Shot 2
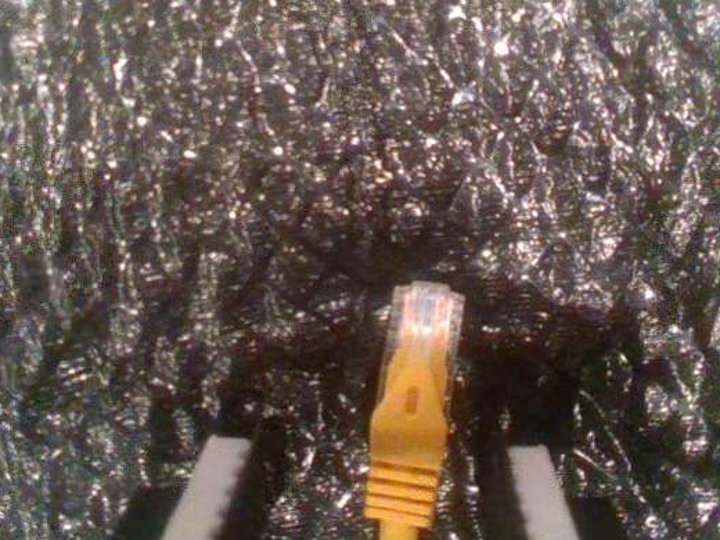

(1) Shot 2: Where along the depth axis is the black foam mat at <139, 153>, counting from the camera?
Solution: The range from the camera to the black foam mat at <139, 153> is 139 millimeters.
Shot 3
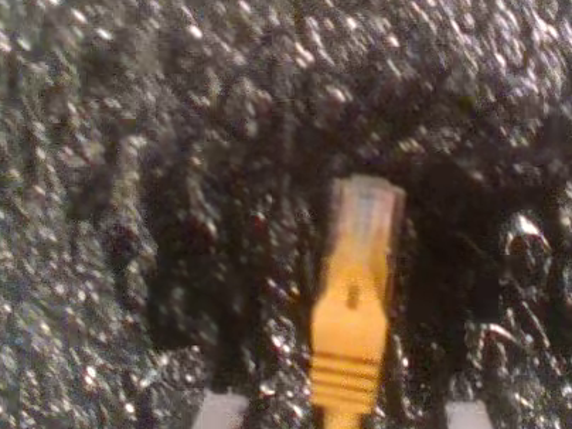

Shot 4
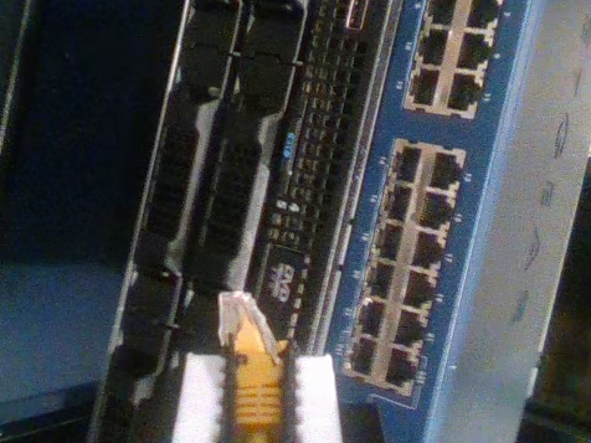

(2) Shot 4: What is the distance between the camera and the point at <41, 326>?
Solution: From the lens, the point at <41, 326> is about 430 millimeters away.
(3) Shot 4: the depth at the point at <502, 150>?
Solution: The point at <502, 150> sits 265 millimeters from the camera.
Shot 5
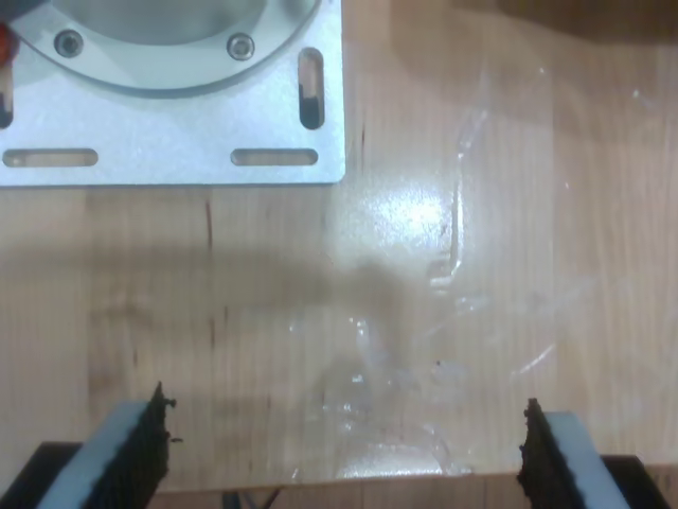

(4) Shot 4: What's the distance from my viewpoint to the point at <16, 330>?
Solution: The point at <16, 330> has a depth from the camera of 414 millimeters.
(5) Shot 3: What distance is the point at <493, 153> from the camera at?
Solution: Along the camera's viewing axis, the point at <493, 153> is 143 millimeters out.
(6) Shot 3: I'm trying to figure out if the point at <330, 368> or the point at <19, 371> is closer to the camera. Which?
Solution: Comparing the point at <330, 368> and the point at <19, 371>, the smaller distance from the camera belongs to the point at <330, 368>.
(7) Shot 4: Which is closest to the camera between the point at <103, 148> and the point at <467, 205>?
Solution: Comparing how far the point at <103, 148> and the point at <467, 205> are from the camera, the nearer is the point at <467, 205>.
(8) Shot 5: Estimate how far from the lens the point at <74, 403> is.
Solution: From where the picture was taken, the point at <74, 403> is about 237 millimeters away.
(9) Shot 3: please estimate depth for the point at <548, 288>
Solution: The camera depth at the point at <548, 288> is 150 millimeters.
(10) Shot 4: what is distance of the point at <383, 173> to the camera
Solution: The estimated depth of the point at <383, 173> from the camera is 277 millimeters.
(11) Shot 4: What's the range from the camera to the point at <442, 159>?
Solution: The estimated depth of the point at <442, 159> from the camera is 269 millimeters.
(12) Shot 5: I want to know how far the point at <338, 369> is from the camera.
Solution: The point at <338, 369> appears at a camera distance of 251 millimeters.
